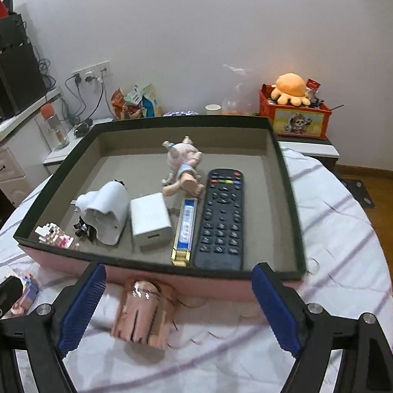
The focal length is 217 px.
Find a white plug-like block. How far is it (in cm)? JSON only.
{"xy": [151, 217], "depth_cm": 22.2}
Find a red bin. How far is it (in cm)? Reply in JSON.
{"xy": [294, 119], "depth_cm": 81.6}
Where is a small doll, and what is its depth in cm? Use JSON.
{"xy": [184, 172], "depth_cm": 23.4}
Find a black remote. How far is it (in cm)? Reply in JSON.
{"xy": [222, 219], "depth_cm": 21.3}
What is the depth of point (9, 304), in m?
0.110
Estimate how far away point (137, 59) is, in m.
0.905
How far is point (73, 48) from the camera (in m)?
0.850
